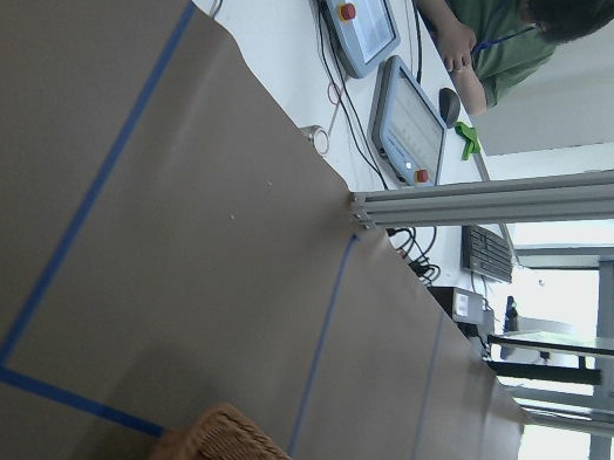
<question>Camera-to-spot at (448, 266) range? Answer in a sentence.</question>
<answer>The spot at (448, 266) sits about 143.2 centimetres away.</answer>
<question>Distance of the spot at (367, 84) from the lens? Tell me briefly.</question>
<answer>Looks like 108.3 centimetres.</answer>
<question>Can you tell if the spot at (251, 79) is more than 30 centimetres away from the camera? Write 1 for yes and 0 for no.</question>
<answer>1</answer>
<question>I'd like to know how much farther the spot at (359, 307) is than the spot at (39, 157) from where the camera is. Answer in a sentence.</question>
<answer>I'd say 41.7 centimetres.</answer>
<question>What depth does the camera see the spot at (406, 83) at? Tell me briefly.</question>
<answer>About 119.2 centimetres from the camera.</answer>
<question>Find the depth of the spot at (421, 239). Tell me briefly.</question>
<answer>About 127.4 centimetres from the camera.</answer>
